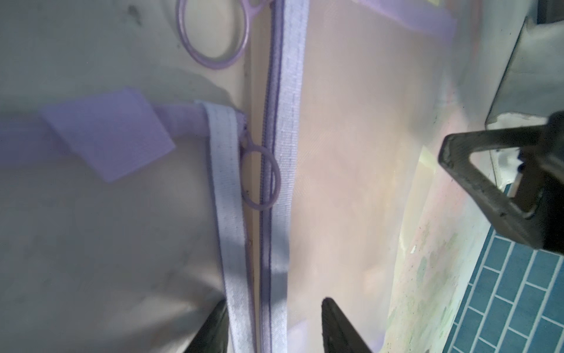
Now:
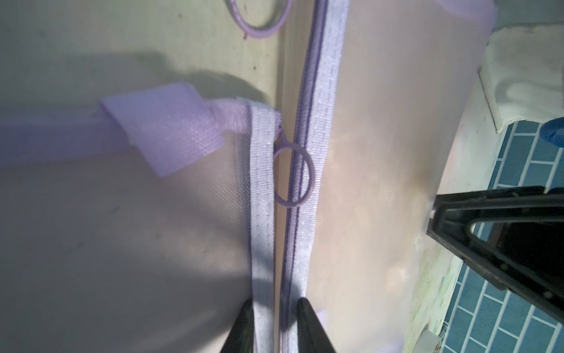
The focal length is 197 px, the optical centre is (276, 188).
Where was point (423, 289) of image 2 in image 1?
[429, 311]
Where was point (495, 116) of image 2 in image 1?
[495, 175]
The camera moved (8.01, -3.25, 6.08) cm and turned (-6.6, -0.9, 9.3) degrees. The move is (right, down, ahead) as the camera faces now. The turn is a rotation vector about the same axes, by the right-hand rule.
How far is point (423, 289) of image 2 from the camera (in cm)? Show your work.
Same point in image 1: (429, 311)
Lens distortion: small, but non-square pixels can throw off triangulation
Depth by eye ~ 31.6 cm
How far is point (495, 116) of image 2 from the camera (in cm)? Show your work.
Same point in image 1: (495, 175)
Lens distortion: small
Without the rotation = (495, 175) rotated by (6.6, 0.9, -9.3) degrees = (501, 114)
Parallax in x = 501 - 495 = 6 px, too small to triangulate
Depth by eye ~ 33.1 cm
